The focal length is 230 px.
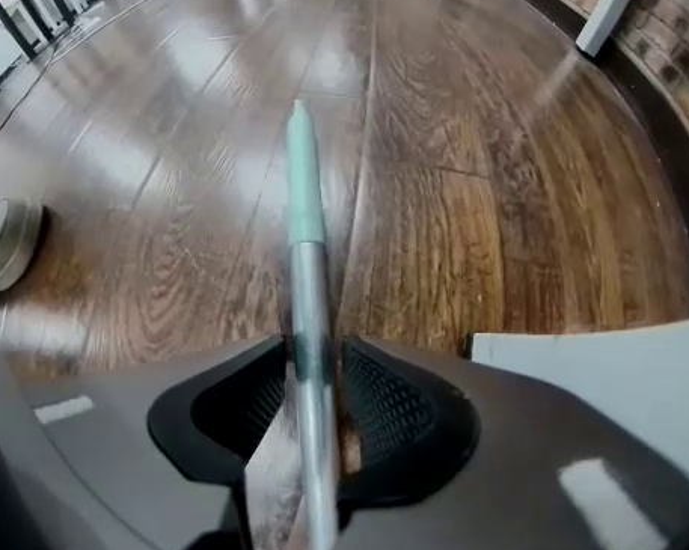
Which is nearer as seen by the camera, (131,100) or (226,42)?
(131,100)

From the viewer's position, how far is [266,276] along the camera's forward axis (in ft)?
0.42

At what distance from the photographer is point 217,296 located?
12.3cm

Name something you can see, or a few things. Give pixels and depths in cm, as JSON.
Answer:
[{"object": "metal handle", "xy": [303, 208], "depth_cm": 12.8}]

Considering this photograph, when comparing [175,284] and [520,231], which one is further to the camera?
[520,231]

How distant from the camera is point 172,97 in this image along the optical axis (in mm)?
150

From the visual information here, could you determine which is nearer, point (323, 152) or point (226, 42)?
point (323, 152)

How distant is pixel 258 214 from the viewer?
0.14m

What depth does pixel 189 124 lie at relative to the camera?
0.14 m

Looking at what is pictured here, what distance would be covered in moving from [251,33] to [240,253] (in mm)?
312

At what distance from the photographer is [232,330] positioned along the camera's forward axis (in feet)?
0.39

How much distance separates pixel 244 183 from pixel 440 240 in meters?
0.14

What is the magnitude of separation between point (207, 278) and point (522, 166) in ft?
0.84

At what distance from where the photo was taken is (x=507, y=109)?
6.83 inches

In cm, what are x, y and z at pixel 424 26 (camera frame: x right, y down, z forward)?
(13.3, -34.5, 20.4)

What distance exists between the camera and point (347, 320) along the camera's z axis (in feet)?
0.41

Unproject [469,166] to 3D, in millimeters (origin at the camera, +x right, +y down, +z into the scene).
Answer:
(99, -78, 153)

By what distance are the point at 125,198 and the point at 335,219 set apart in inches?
6.84
